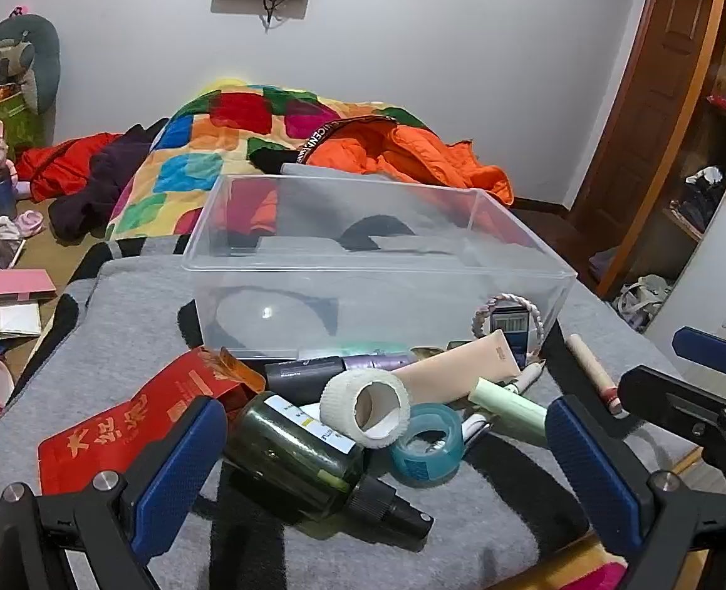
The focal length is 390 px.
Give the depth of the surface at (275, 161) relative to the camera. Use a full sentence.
The range from the camera to the surface at (275, 161) is 70.5 centimetres.
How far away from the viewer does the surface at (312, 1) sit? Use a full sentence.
The surface at (312, 1) lies at roughly 131.7 centimetres from the camera.
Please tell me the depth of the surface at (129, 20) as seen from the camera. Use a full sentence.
The depth of the surface at (129, 20) is 112.2 centimetres.
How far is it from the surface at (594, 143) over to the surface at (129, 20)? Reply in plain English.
Straight-line distance, the surface at (594, 143) to the surface at (129, 20): 277.1 centimetres.
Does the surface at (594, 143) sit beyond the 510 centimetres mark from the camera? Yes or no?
No.
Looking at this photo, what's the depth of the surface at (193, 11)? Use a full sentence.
The depth of the surface at (193, 11) is 120.6 centimetres.
